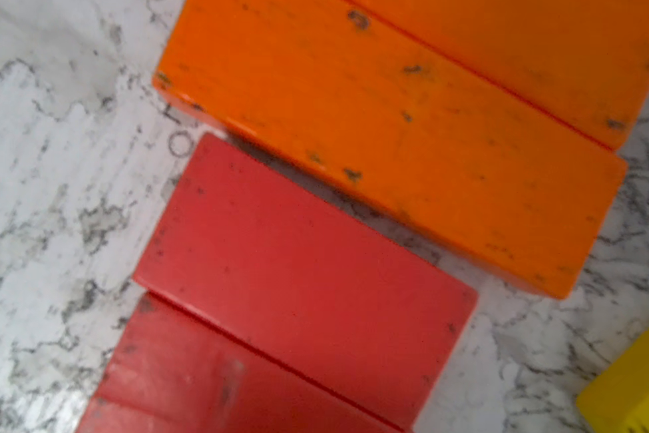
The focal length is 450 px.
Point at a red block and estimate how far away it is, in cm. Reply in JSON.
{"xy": [257, 258], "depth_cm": 8.3}
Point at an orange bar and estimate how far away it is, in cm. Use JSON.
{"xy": [279, 60], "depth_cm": 8.2}
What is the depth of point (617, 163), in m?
0.088
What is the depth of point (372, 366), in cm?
8.6
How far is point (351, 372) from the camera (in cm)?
8.6
